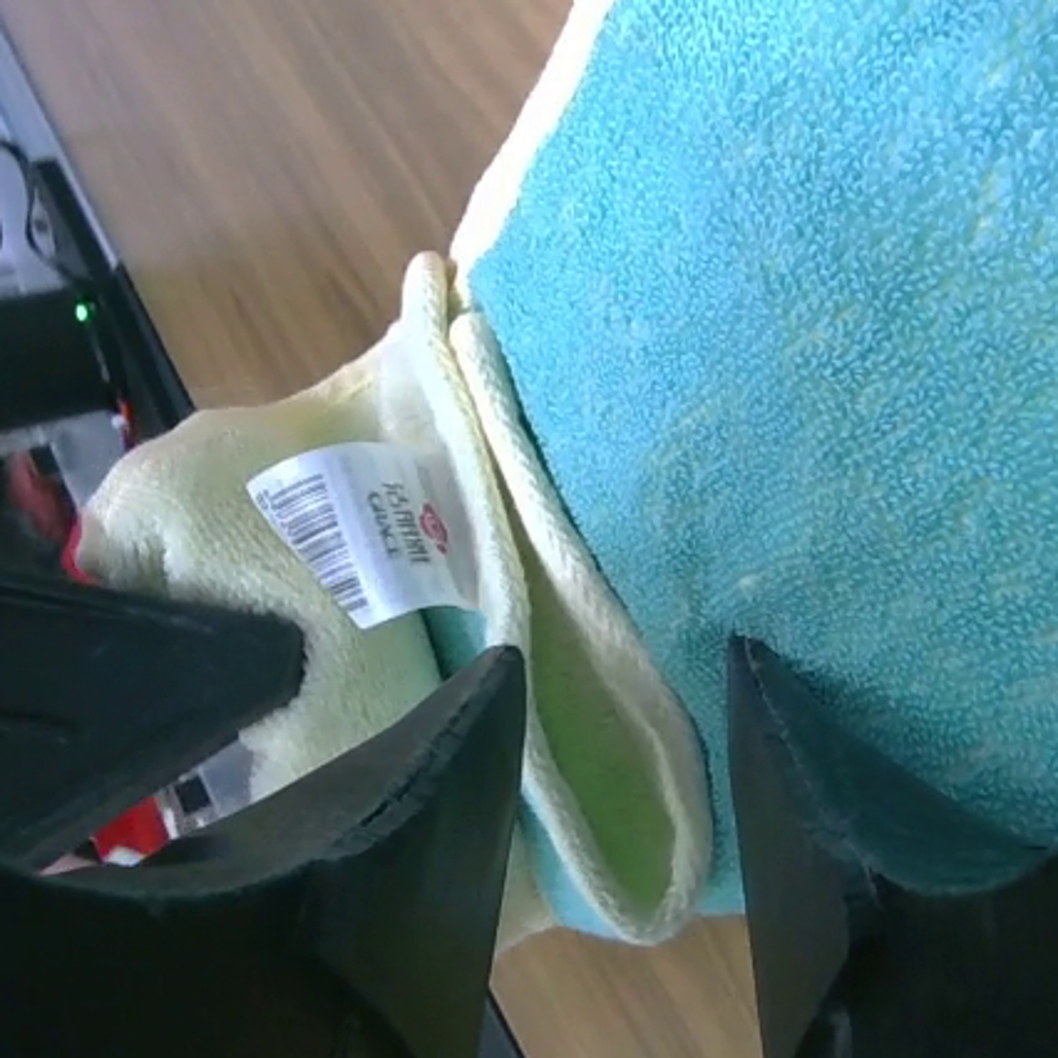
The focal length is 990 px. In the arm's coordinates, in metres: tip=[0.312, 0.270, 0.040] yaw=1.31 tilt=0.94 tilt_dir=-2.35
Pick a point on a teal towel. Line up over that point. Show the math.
Teal towel: pixel (962, 299)
Going straight down, the gripper lands at: (636, 658)
Error right in the image: about 0.047 m
Error up in the image: about 0.062 m
Image right, in the arm's axes = (cos(yaw), sin(yaw)) = (cos(1.31), sin(1.31)) = (0.258, 0.966)
Image up, in the arm's axes = (-sin(yaw), cos(yaw)) = (-0.966, 0.258)
Move = error right * image right + error up * image up = 0.047 * (0.258, 0.966) + 0.062 * (-0.966, 0.258) = (-0.048, 0.061) m
Target = tip + move = (0.312, 0.270) + (-0.048, 0.061) = (0.264, 0.331) m
Length of the move = sqrt((-0.048)^2 + 0.061^2) = 0.078 m
Already lined up (within 0.02 m)? 0.078 >= 0.02, so no
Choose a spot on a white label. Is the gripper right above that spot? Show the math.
White label: pixel (366, 510)
Going straight down, the gripper lands at: (636, 658)
Error right in the image: about -0.044 m
Error up in the image: about 0.016 m
Image right, in the arm's axes = (cos(yaw), sin(yaw)) = (cos(1.31), sin(1.31)) = (0.258, 0.966)
Image up, in the arm's axes = (-sin(yaw), cos(yaw)) = (-0.966, 0.258)
Move = error right * image right + error up * image up = -0.044 * (0.258, 0.966) + 0.016 * (-0.966, 0.258) = (-0.027, -0.038) m
Target = tip + move = (0.312, 0.270) + (-0.027, -0.038) = (0.285, 0.232) m
Length of the move = sqrt((-0.027)^2 + (-0.038)^2) = 0.047 m
Lined up (within 0.02 m)? 0.047 >= 0.02, so no
